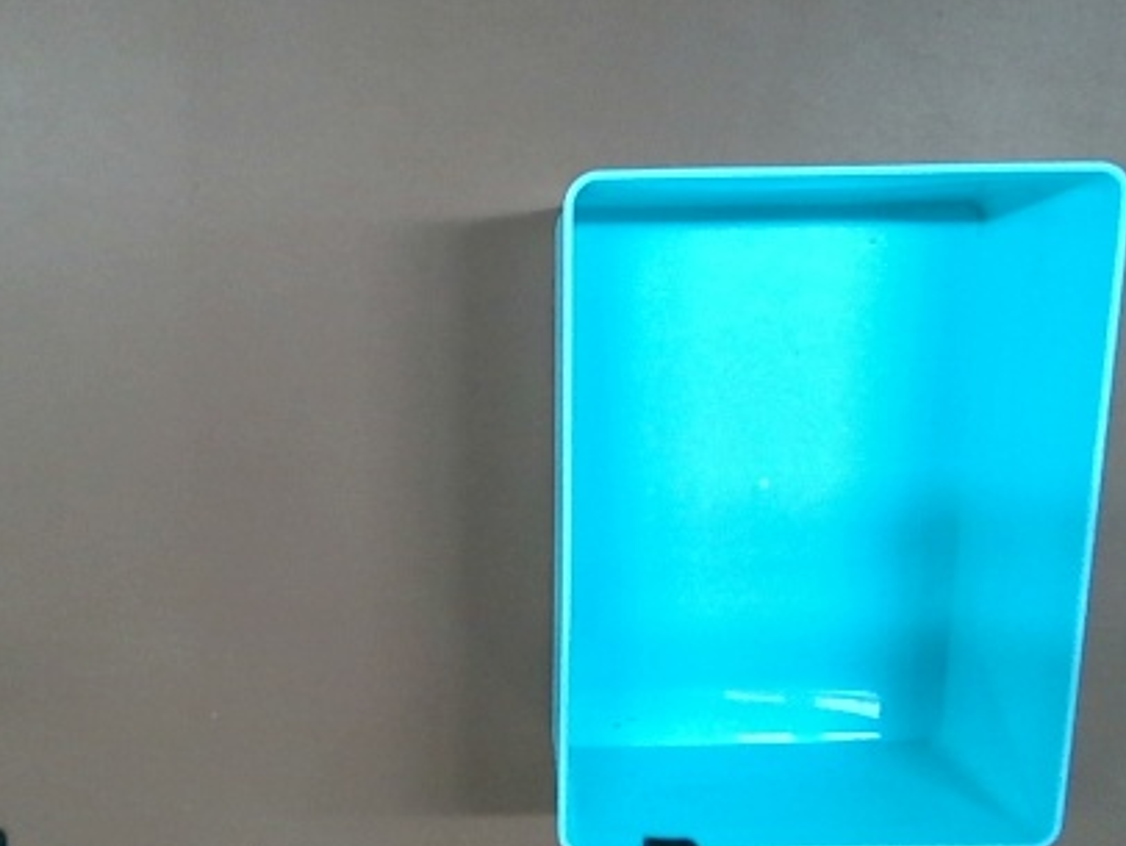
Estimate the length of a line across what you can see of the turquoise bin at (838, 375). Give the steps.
Real size: about 24.8 cm
Opposite edges: (559, 509), (1095, 513)
Apparent size = sqrt((1095 - 559)^2 + (513 - 509)^2) = 536 px
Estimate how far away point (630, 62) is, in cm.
53.6
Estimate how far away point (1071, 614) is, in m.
0.484
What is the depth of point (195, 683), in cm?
60.5
